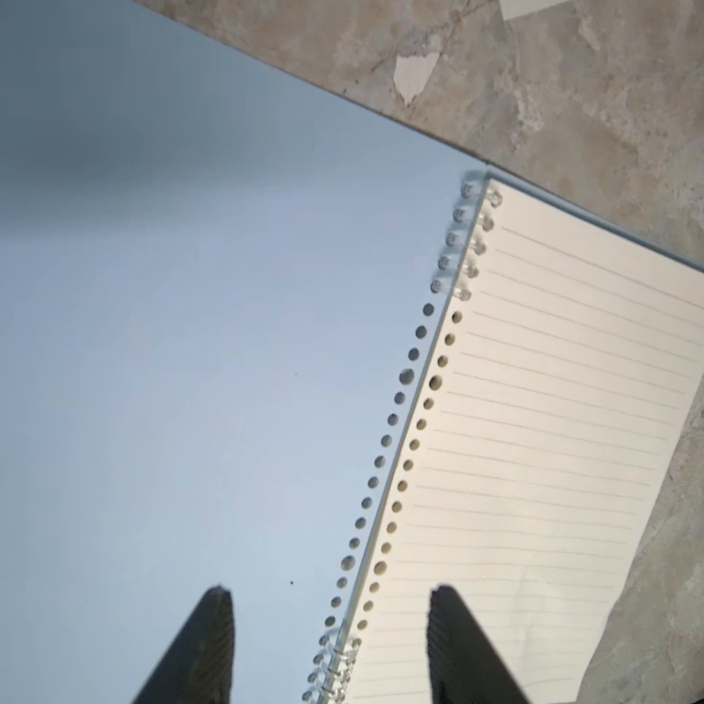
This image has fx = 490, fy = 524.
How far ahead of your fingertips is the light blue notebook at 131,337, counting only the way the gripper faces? 9.1 cm
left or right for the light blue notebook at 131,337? left
